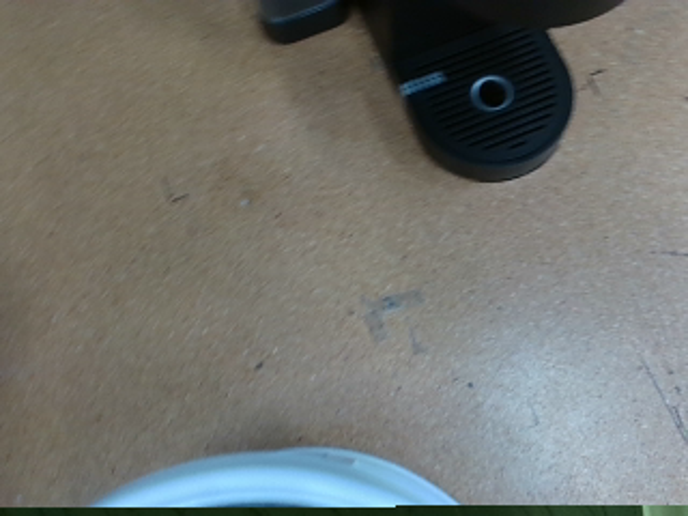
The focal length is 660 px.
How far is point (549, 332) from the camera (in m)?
0.468
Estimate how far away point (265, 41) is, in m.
0.542
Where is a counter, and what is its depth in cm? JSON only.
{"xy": [259, 259], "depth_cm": 49.5}
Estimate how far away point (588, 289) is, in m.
0.473
